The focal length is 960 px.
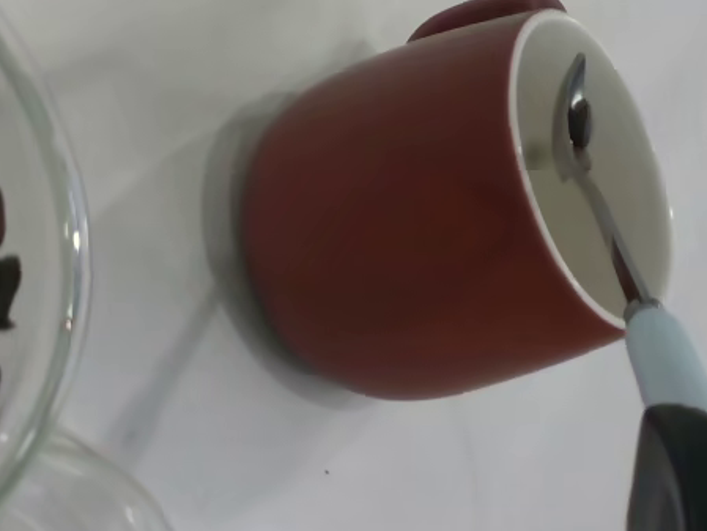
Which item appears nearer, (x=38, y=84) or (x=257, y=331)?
(x=38, y=84)

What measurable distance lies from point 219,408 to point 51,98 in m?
0.082

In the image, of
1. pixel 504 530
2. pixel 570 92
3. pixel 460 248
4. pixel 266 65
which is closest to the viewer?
pixel 460 248

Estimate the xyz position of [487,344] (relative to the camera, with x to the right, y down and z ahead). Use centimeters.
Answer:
(3.0, 1.8, 21.7)

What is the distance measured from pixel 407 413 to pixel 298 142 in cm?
9.6

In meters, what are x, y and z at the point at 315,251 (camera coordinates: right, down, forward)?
(-0.009, -0.003, 0.224)

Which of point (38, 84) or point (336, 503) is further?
point (336, 503)

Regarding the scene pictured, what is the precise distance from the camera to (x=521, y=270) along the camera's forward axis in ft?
0.651

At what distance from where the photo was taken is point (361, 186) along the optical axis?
21.4 centimetres

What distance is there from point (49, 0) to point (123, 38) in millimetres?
20

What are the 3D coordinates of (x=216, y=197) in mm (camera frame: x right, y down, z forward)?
(-35, -17, 248)

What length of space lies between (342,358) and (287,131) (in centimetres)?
5.8

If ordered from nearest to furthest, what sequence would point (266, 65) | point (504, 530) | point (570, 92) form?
point (570, 92), point (266, 65), point (504, 530)

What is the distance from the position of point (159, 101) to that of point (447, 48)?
73 millimetres

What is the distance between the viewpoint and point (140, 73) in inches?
9.38

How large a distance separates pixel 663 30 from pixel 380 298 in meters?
0.393

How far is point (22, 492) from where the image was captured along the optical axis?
0.191 m

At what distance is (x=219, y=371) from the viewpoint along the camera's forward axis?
0.774 feet

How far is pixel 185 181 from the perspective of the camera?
0.242 meters

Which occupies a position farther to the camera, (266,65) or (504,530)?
(504,530)

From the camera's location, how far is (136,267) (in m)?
0.224

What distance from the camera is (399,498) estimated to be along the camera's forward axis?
0.277 meters

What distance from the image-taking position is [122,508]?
20.8cm
